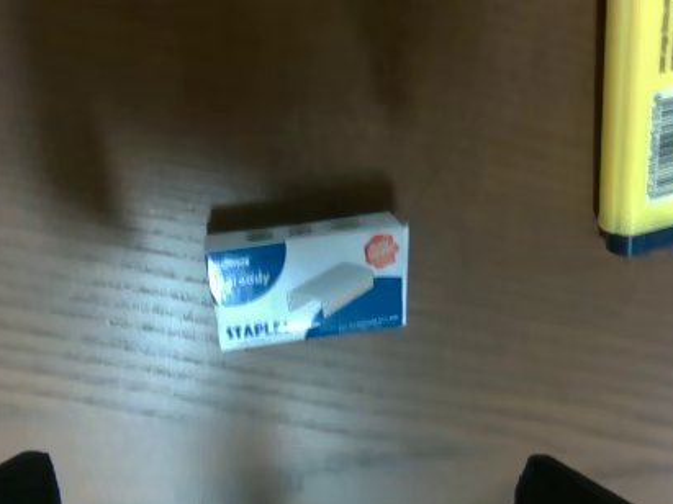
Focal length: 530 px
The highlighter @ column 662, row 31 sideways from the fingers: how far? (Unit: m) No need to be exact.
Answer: right 0.09 meters
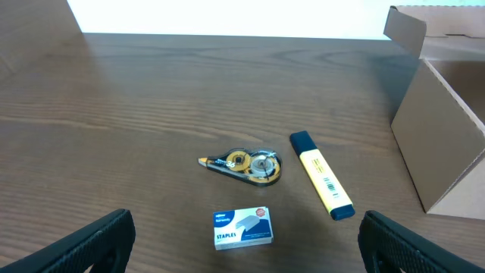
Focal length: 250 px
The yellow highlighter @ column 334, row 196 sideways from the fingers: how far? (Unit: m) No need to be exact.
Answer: right 0.09 meters
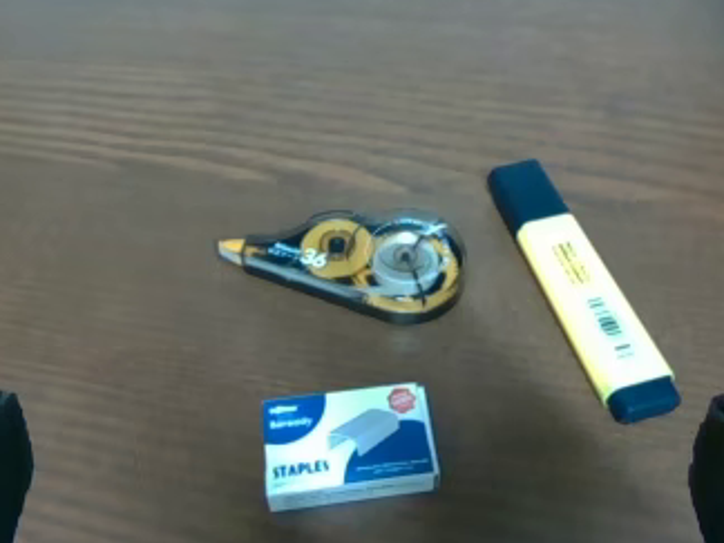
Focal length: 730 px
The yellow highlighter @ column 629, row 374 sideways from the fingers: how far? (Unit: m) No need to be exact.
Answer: right 0.09 meters
